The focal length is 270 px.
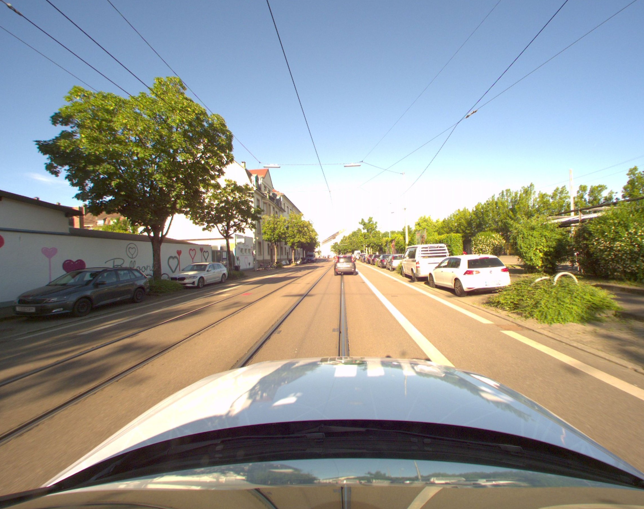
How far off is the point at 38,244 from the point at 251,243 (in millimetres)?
25656

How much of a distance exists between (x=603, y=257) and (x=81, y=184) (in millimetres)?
19740

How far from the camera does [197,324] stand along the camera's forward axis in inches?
263

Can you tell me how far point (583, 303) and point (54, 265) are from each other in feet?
59.8

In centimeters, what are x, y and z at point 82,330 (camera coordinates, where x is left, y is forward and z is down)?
(582, 709, 183)

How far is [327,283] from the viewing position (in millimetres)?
14770

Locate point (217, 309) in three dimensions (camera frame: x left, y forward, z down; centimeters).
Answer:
(315, 855, 165)

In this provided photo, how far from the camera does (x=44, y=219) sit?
1224cm

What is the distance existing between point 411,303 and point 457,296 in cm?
244

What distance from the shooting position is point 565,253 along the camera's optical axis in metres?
10.1

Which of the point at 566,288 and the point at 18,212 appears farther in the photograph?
the point at 18,212

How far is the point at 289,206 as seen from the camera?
66.4 meters

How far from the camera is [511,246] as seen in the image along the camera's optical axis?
12.0m

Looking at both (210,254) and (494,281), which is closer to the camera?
(494,281)

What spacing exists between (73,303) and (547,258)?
56.2 ft

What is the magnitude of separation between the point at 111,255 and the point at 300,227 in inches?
1488

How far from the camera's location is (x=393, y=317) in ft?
21.4

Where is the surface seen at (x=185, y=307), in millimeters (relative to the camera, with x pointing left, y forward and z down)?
(4508, 9466, 1747)

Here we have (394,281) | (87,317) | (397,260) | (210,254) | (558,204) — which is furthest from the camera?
(558,204)

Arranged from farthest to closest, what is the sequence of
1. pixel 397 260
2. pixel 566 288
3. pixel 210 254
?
pixel 210 254 > pixel 397 260 > pixel 566 288

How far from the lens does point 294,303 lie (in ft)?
29.6

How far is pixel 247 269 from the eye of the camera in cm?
3533

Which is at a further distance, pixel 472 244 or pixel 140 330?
pixel 472 244
